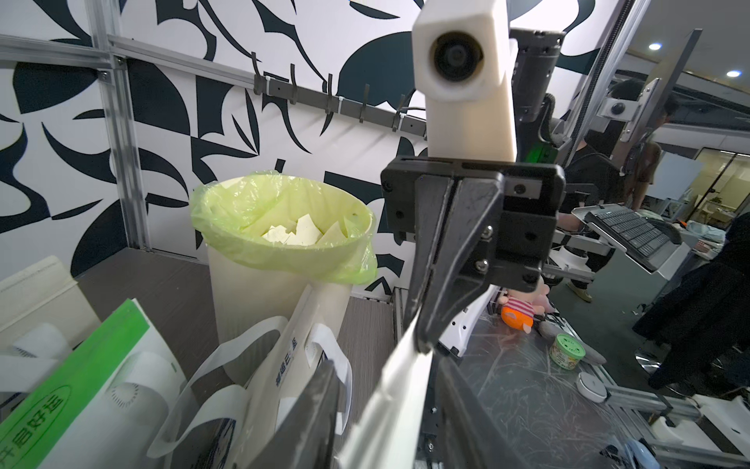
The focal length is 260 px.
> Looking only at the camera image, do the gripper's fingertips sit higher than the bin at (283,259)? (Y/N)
N.
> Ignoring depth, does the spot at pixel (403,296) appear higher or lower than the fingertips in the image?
Higher.
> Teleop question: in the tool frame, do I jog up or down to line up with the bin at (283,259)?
Down.
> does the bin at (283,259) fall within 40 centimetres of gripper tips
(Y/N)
Y.
